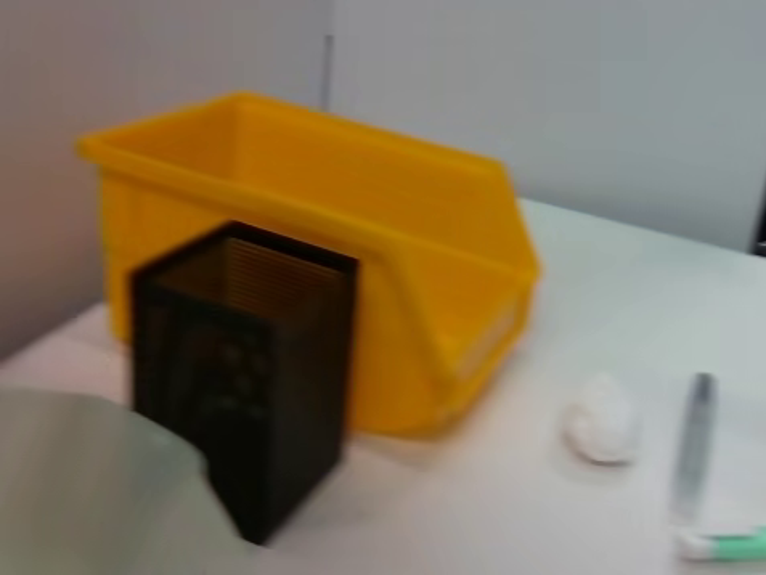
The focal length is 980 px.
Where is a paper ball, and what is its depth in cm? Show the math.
Location: (603, 420)
Opposite edges: (600, 375), (600, 464)
Span in the image = 464 − 375 = 89 px
True span ≈ 4.8 cm
Distance from the camera = focal length × true span / span in the image = 980 × 4.8 / 89 = 52.9 cm
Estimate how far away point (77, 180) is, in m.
0.606
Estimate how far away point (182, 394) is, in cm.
40.8
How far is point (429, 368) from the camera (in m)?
0.464
